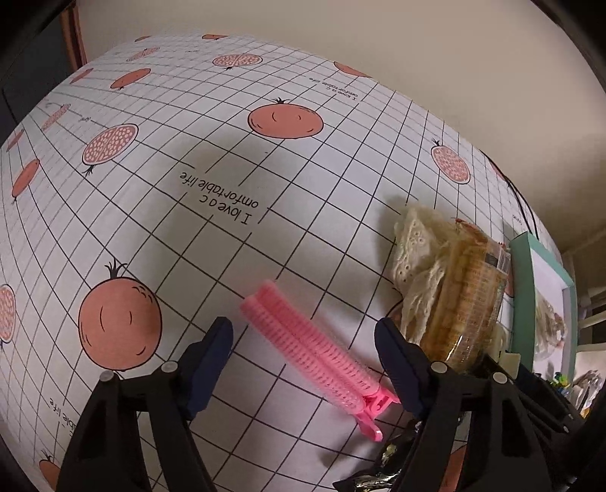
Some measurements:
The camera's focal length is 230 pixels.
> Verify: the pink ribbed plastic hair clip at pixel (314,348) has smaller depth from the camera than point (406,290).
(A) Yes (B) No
(A)
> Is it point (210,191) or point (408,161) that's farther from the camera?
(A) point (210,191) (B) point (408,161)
(B)
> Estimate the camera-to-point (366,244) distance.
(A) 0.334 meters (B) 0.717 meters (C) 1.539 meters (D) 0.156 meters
(D)
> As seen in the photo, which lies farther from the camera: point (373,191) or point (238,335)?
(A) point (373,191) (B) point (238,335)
(A)
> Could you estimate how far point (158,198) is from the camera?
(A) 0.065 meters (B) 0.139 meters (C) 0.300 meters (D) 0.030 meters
(B)
